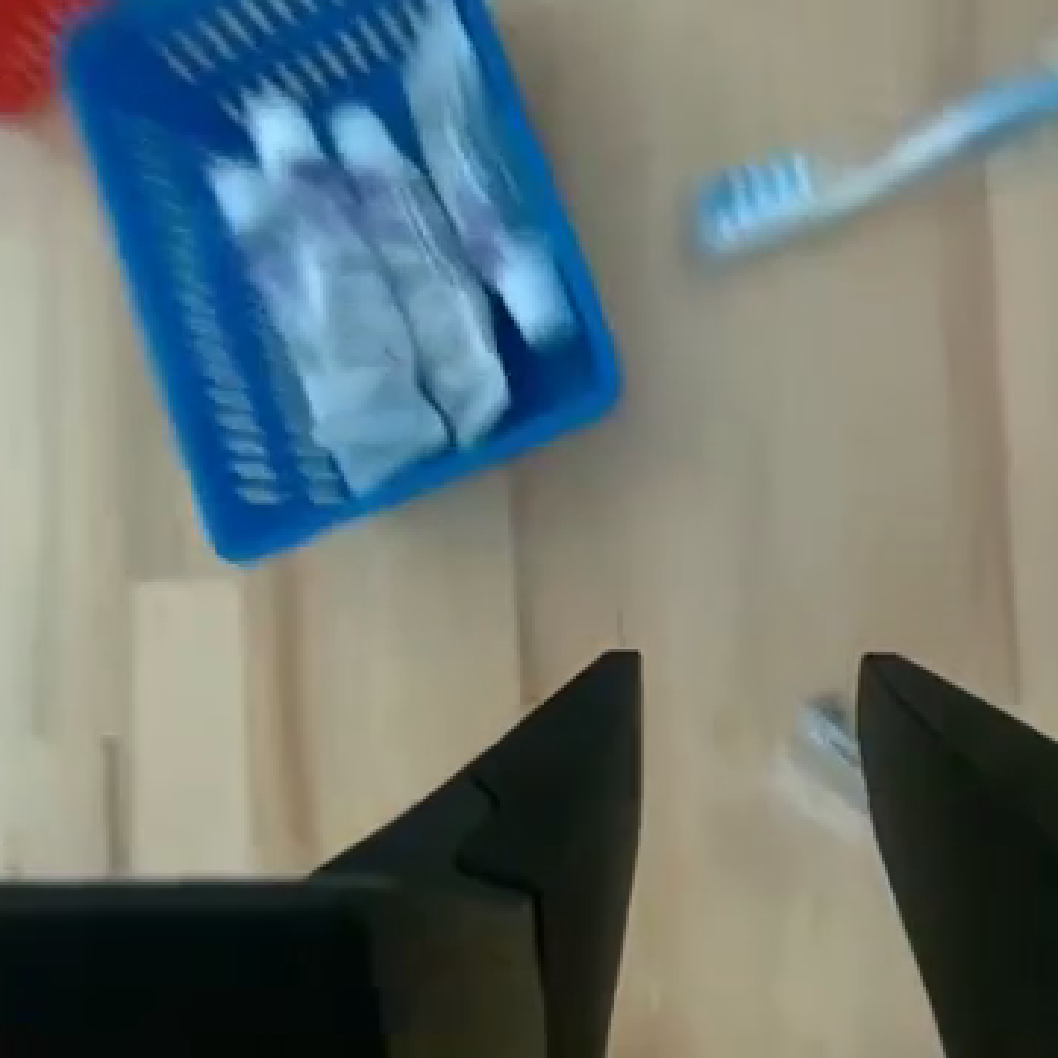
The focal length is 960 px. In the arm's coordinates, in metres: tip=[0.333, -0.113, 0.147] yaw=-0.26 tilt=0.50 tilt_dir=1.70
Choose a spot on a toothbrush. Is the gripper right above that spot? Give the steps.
Toothbrush: at (783, 195)
Spot straight below the gripper: (825, 668)
Gap right in the picture: about -0.007 m
Gap up in the picture: about 0.127 m
Picture right, in the arm's axes = (cos(yaw), sin(yaw)) = (cos(-0.26), sin(-0.26)) = (0.966, -0.257)
Picture up, in the arm's axes = (-sin(yaw), cos(yaw)) = (0.257, 0.966)
Move = gap right * picture right + gap up * picture up = -0.007 * (0.966, -0.257) + 0.127 * (0.257, 0.966) = (0.026, 0.124) m
Goal = tip + move = (0.333, -0.113) + (0.026, 0.124) = (0.359, 0.011) m
Distance to move = sqrt(0.026^2 + 0.124^2) = 0.127 m
Lined up (within 0.02 m)? 0.127 >= 0.02, so no
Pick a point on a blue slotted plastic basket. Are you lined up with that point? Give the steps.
Blue slotted plastic basket: at (168, 57)
Spot straight below the gripper: (825, 668)
Gap right in the picture: about -0.174 m
Gap up in the picture: about 0.170 m
Picture right, in the arm's axes = (cos(yaw), sin(yaw)) = (cos(-0.26), sin(-0.26)) = (0.966, -0.257)
Picture up, in the arm's axes = (-sin(yaw), cos(yaw)) = (0.257, 0.966)
Move = gap right * picture right + gap up * picture up = -0.174 * (0.966, -0.257) + 0.170 * (0.257, 0.966) = (-0.124, 0.209) m
Goal = tip + move = (0.333, -0.113) + (-0.124, 0.209) = (0.209, 0.096) m
Distance to move = sqrt((-0.124)^2 + 0.209^2) = 0.243 m
Lined up (within 0.02 m)? 0.243 >= 0.02, so no
